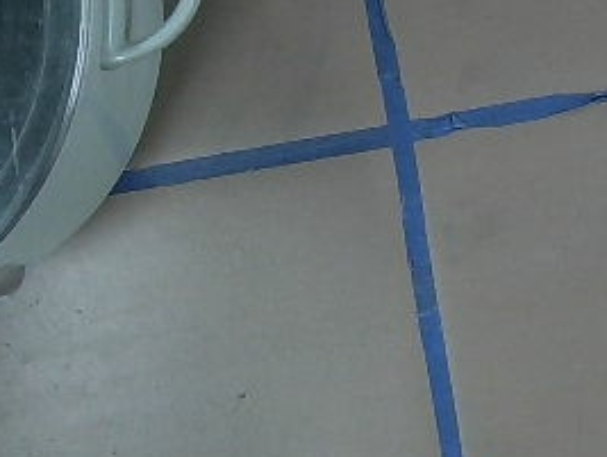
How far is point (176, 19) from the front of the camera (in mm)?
362

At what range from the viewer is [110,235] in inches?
19.30

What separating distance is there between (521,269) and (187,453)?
0.181m

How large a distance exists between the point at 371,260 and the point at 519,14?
0.129 m

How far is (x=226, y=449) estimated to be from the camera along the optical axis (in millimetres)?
503

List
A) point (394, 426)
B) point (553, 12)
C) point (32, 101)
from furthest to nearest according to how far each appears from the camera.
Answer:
1. point (394, 426)
2. point (553, 12)
3. point (32, 101)

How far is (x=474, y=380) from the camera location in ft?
1.609

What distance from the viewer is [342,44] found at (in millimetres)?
471

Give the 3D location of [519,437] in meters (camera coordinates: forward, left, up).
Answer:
(0.493, -0.102, -0.099)

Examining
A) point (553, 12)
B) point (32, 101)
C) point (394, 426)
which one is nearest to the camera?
point (32, 101)

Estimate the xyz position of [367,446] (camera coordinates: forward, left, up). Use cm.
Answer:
(49.8, -3.0, -10.4)

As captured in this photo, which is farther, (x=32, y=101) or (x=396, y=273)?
(x=396, y=273)

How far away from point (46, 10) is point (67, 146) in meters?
0.046

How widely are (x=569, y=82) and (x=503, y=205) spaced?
0.063 metres

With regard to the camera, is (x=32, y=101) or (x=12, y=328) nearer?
(x=32, y=101)

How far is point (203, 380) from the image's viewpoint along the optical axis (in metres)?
0.498

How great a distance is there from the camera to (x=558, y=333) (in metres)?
0.485

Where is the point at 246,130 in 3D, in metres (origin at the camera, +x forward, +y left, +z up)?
(0.479, 0.026, 0.044)

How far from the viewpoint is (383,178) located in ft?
1.571

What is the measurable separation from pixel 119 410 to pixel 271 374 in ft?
0.244

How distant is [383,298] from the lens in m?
0.487

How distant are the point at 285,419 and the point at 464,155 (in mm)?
150

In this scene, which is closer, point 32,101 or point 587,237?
point 32,101
